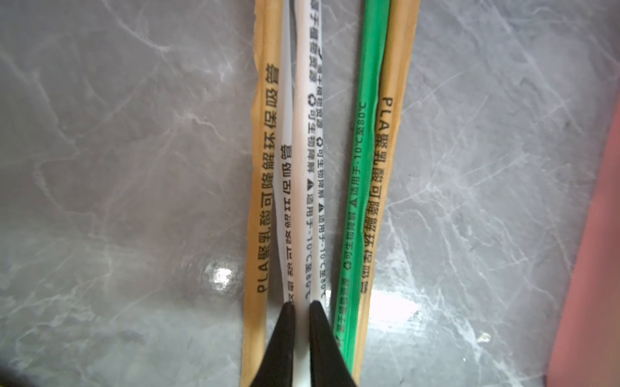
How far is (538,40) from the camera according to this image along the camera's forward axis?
0.355 ft

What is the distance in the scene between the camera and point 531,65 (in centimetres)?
10.9

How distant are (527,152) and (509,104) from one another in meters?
0.03

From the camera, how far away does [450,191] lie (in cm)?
11.3

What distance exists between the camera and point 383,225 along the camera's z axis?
0.11m

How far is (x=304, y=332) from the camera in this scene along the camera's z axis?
0.09 m

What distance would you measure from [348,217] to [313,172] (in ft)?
0.09

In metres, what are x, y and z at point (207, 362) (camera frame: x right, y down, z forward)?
(-0.051, 0.084, 0.113)

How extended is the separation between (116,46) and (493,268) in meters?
0.21

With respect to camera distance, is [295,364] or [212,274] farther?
[212,274]

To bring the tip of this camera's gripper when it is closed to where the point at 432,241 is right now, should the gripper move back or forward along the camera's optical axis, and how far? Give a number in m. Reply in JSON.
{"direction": "forward", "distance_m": 0.020}

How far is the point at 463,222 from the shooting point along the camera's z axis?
11.5 centimetres

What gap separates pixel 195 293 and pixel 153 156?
6.6 centimetres

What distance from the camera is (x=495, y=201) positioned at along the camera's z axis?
0.12 metres

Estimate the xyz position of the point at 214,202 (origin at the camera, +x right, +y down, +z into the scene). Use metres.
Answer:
(-0.044, 0.005, 0.106)

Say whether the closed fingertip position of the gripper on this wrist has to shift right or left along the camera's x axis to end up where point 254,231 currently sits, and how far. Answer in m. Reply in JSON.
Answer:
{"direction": "left", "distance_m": 0.023}

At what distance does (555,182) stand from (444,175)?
6.3cm

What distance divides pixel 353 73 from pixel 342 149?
0.03 m

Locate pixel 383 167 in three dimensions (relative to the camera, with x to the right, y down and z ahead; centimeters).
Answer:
(3.8, -1.0, 10.4)

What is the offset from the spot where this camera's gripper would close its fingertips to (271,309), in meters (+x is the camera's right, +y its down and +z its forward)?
(-0.017, 0.008, 0.017)

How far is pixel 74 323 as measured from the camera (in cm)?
10.7

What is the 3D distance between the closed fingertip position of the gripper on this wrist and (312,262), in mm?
21

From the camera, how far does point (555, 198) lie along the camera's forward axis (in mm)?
117

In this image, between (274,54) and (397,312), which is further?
(397,312)

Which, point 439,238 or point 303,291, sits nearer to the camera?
point 303,291
